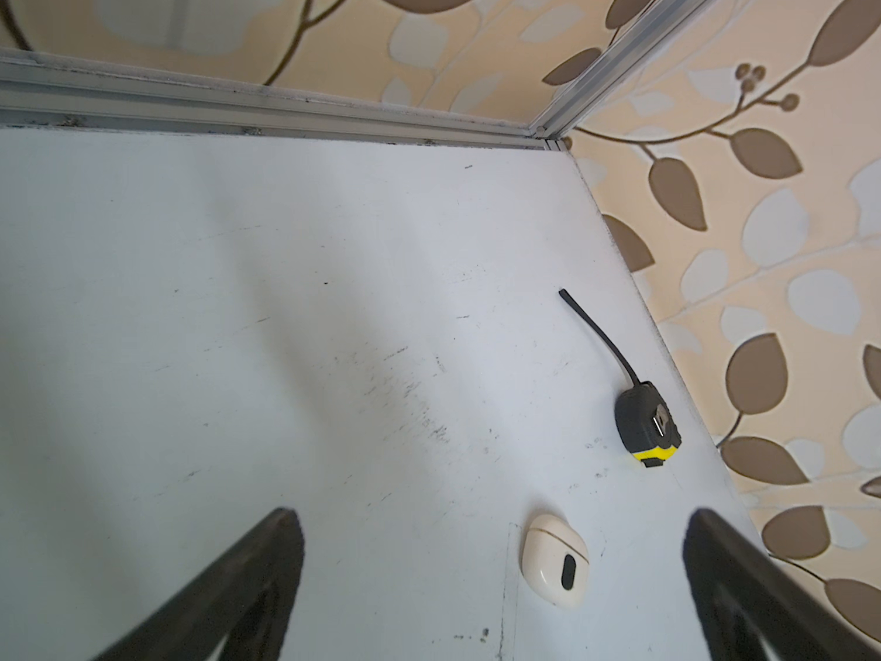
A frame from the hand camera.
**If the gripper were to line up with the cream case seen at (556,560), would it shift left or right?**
right

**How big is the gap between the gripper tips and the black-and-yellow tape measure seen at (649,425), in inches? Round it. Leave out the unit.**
13

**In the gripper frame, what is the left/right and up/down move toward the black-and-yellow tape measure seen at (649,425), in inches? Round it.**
6 right and 7 down

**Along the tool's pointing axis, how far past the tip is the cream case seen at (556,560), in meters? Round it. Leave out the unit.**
0.10

